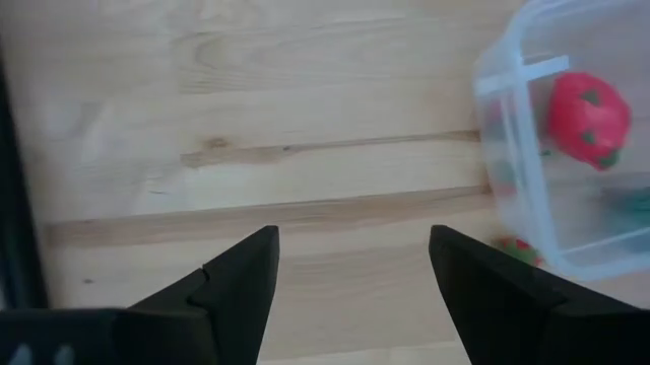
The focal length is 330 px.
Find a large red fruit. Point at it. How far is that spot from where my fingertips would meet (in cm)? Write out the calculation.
Where the fingertips would meet: pixel (358, 243), depth: about 11.0 cm
Large red fruit: pixel (587, 106), depth: about 22.8 cm
Ahead = object depth - fingertip depth = 22.8 - 11.0 = 11.8 cm
Right of the fingertips: about 17.2 cm
Down from the fingertips: about -7.4 cm
Total distance = sqrt(ahead^2 + right^2 + down^2) = sqrt(11.8^2 + 17.2^2 + (-7.4)^2) = 22.1 cm
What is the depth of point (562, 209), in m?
0.28
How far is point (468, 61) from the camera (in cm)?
26.7
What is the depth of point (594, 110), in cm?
22.7
